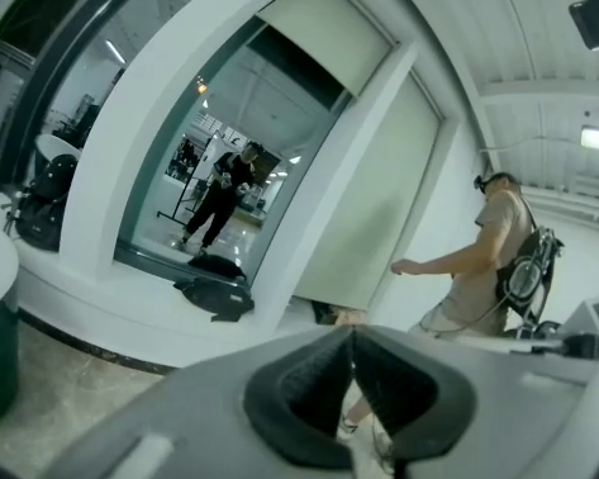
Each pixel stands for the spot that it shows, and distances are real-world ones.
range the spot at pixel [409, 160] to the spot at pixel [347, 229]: 71.5 cm
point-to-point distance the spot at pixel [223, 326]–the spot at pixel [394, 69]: 161.9 cm
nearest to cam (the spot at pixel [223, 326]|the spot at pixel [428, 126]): the spot at pixel [223, 326]
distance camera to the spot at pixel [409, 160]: 114.4 cm
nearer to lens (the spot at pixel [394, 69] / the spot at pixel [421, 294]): the spot at pixel [394, 69]
